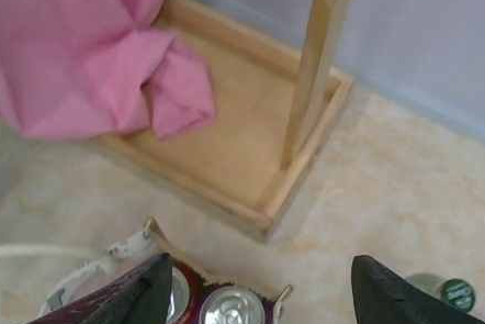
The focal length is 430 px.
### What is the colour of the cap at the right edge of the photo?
Green

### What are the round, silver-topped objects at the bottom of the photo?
Drink cans

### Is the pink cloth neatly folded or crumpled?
The pink cloth is crumpled.

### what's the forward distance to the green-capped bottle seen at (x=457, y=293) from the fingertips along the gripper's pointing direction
7.4 centimetres forward.

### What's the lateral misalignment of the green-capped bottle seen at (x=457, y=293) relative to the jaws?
About 14.4 centimetres right, I think.

